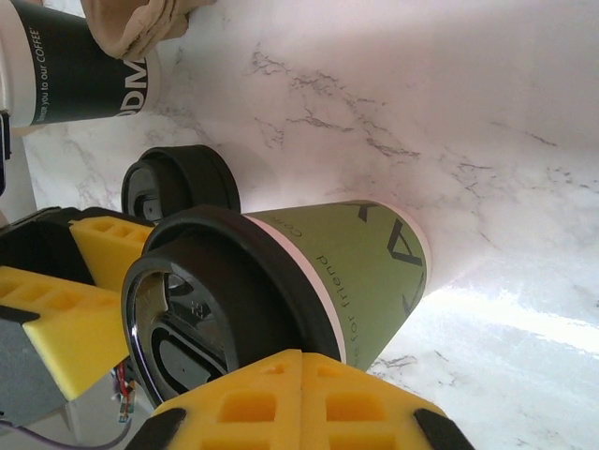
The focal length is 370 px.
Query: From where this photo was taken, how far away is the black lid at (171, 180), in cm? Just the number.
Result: 24.2
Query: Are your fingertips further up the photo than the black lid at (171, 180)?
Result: no
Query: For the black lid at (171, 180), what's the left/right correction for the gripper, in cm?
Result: left 8.6
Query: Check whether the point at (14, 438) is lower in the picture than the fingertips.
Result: yes
